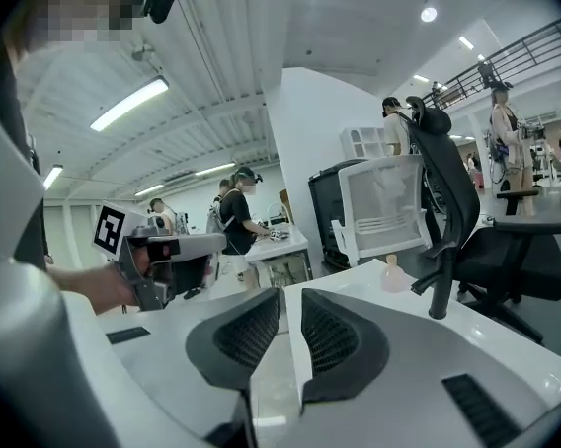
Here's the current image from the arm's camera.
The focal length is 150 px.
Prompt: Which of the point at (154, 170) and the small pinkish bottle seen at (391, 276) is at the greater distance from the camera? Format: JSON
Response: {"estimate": "point at (154, 170)"}

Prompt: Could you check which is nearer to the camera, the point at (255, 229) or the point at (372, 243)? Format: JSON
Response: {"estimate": "point at (372, 243)"}

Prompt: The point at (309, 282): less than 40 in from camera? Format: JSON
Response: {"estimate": true}

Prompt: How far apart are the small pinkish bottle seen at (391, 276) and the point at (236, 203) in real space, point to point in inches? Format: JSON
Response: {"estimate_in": 45.9}

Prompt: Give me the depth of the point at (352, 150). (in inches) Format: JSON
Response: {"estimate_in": 91.8}

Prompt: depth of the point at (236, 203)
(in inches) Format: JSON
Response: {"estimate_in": 48.8}

